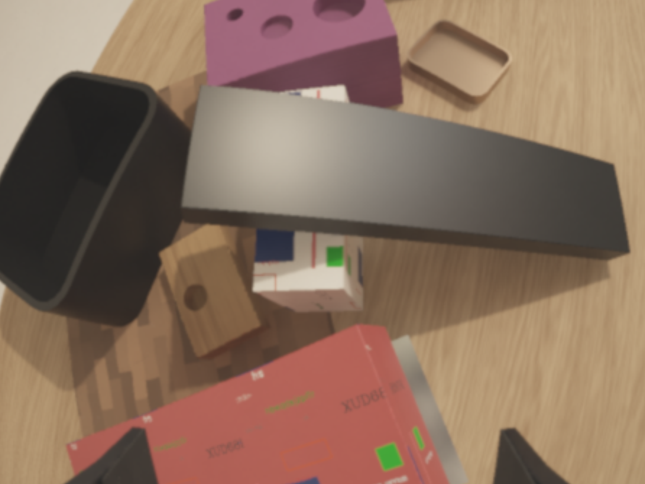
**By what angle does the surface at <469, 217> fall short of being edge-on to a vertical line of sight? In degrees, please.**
65

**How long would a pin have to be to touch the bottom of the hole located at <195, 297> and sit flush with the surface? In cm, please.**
1.2

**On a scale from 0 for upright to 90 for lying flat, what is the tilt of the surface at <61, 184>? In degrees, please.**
0

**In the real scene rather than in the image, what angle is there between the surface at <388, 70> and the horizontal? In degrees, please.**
90

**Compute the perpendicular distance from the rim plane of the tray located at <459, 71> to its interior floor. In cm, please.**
1.0

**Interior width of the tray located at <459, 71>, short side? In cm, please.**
5.1

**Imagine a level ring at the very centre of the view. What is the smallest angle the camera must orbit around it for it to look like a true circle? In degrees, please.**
21

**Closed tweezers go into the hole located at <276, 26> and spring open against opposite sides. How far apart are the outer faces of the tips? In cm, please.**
2.2

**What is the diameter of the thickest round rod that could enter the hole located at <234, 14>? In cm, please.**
1.3

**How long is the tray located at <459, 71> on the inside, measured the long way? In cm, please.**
6.5

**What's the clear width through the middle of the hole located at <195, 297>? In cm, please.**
1.8

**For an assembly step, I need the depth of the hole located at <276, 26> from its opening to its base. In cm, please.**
0.6

